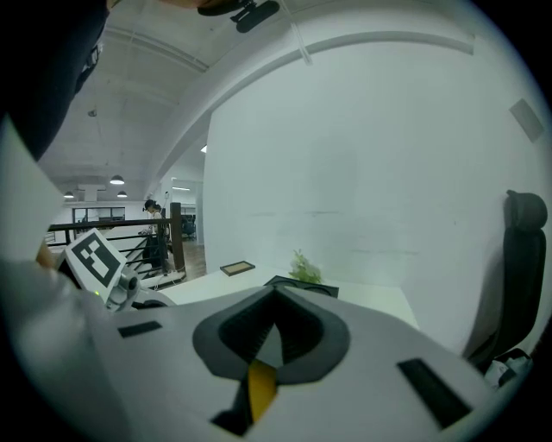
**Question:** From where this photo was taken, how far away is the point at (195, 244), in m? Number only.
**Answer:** 3.903

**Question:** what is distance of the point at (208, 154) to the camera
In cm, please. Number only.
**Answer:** 100.2

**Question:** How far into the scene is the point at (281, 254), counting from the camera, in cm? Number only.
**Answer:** 65.7

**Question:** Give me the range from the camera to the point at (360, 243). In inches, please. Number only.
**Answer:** 18.3

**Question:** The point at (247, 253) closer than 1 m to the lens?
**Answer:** yes

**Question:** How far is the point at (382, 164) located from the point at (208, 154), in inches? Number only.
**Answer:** 49.1

